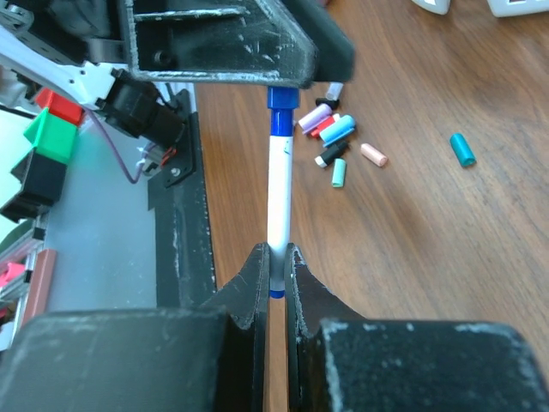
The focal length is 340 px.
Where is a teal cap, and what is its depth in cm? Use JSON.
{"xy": [340, 166], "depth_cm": 37.9}
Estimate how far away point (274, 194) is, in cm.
13.4
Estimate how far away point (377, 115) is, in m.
0.383
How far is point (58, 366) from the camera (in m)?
0.031
